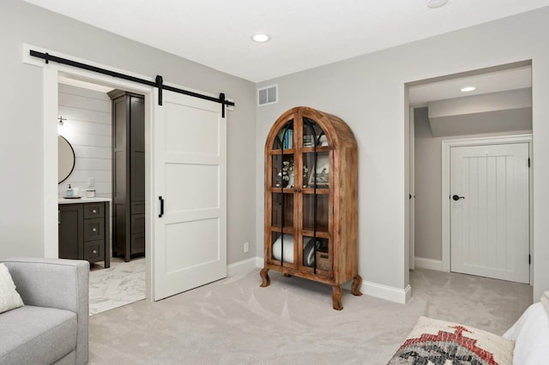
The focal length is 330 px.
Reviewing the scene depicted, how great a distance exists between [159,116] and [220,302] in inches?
73.5

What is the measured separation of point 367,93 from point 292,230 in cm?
157

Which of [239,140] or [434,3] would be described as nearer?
[434,3]

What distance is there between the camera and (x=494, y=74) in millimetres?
3184

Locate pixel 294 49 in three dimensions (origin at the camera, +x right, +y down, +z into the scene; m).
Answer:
(0.19, -1.29, 3.19)

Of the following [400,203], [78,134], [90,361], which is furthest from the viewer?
[78,134]

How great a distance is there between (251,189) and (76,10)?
8.30 feet

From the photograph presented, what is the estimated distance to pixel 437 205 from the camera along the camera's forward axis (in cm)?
434

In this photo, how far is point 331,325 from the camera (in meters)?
2.64

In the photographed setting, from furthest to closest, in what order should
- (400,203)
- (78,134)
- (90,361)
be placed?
(78,134) → (400,203) → (90,361)

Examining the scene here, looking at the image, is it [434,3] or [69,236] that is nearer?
[434,3]

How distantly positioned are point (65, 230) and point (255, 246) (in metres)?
2.26

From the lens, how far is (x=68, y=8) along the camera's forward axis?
246 centimetres

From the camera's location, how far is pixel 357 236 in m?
3.36

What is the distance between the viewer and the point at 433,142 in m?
4.35

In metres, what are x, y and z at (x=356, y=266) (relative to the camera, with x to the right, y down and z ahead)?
(0.83, 0.85, 3.33)

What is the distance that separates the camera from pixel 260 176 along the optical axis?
4234 millimetres

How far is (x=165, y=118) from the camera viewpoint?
10.6 feet

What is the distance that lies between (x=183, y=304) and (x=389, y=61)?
9.92 ft

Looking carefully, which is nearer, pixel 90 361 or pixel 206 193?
pixel 90 361

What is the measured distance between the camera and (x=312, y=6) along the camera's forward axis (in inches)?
94.3

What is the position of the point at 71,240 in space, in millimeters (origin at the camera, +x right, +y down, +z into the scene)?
(-2425, 692, 3943)

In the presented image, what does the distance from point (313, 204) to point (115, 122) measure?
11.1 feet
